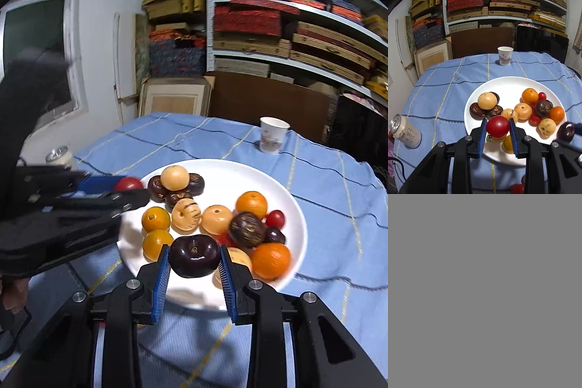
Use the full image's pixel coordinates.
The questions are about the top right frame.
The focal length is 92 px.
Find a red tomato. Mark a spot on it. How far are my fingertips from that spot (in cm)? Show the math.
Where the fingertips would meet: pixel (497, 122), depth ≈ 13.1 cm
Red tomato: pixel (498, 126), depth ≈ 10.3 cm
Forward = object depth - fingertip depth = 10.3 - 13.1 = -2.8 cm
Right of the fingertips ≈ 0.1 cm
Down from the fingertips ≈ -0.2 cm
Total distance = √(forward² + right² + down²) = √((-2.8)² + 0.1² + (-0.2)²) = 2.8 cm
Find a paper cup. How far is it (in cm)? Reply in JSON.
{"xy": [504, 56], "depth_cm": 38.4}
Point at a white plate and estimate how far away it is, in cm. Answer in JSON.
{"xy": [510, 83], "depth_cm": 29.2}
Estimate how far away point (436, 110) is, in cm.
23.6
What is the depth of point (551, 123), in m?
0.165
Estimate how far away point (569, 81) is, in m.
0.347
